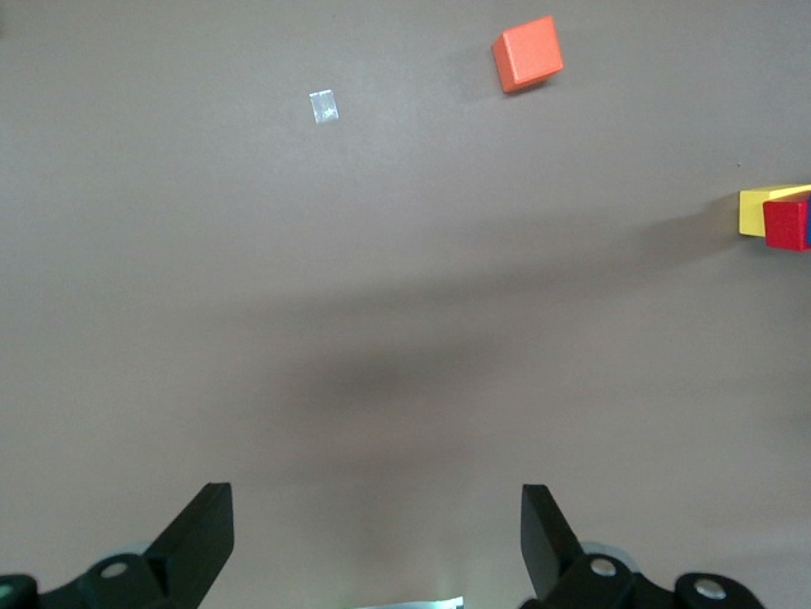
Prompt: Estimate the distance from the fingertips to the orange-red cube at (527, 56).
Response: 445 millimeters

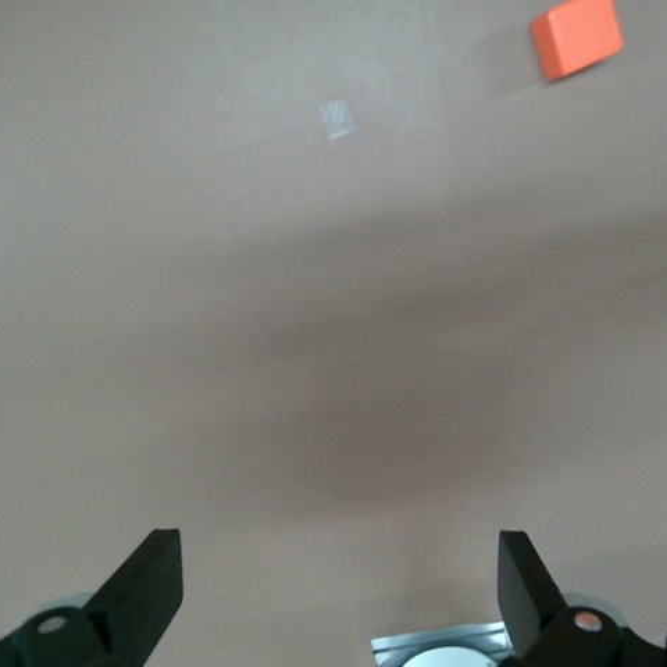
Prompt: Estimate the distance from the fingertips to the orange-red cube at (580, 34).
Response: 435 millimeters

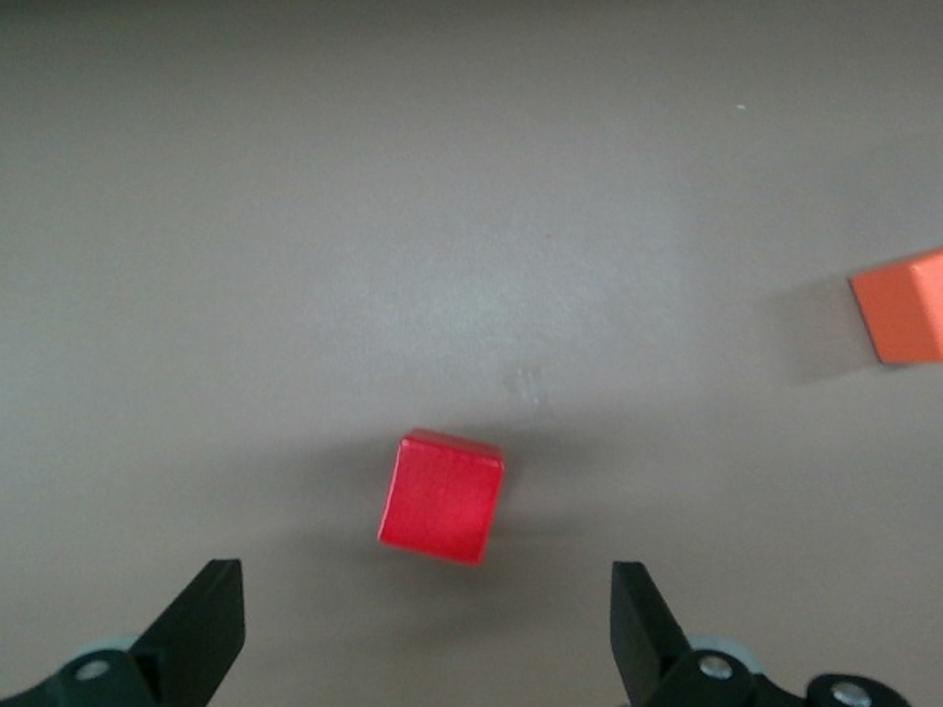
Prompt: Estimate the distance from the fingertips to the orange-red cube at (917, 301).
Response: 269 millimeters

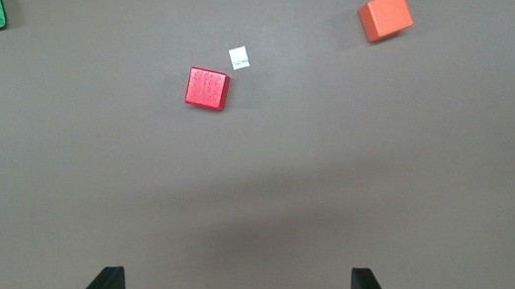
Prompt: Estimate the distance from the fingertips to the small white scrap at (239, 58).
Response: 428 millimeters

